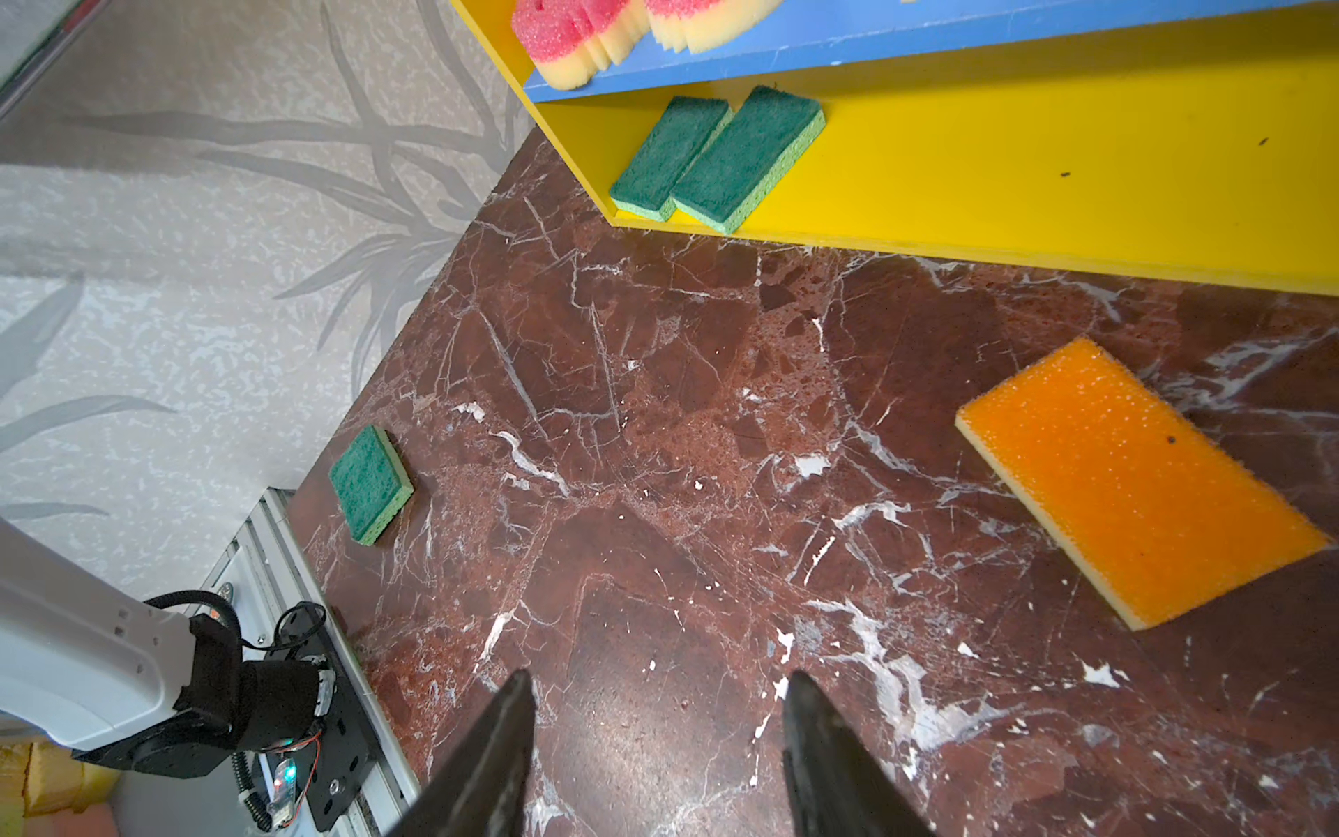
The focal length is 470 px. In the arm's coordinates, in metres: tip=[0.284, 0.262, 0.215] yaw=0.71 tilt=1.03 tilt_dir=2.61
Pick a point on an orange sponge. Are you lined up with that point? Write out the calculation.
Orange sponge: at (1137, 486)
Going straight down, the gripper lands at: (827, 684)
Offset right in the image ≈ 0.152 m
Offset up in the image ≈ 0.074 m
Image right, in the arm's axes = (cos(yaw), sin(yaw)) = (cos(0.71), sin(0.71)) = (0.758, 0.652)
Image up, in the arm's axes = (-sin(yaw), cos(yaw)) = (-0.652, 0.758)
Move = offset right · image right + offset up · image up = 0.152 · (0.758, 0.652) + 0.074 · (-0.652, 0.758) = (0.067, 0.155) m
New position = tip + move = (0.284, 0.262) + (0.067, 0.155) = (0.351, 0.417) m
Length of the move = √(0.067² + 0.155²) = 0.169 m
Lined up (within 0.02 m)? 0.169 ≥ 0.02, so no
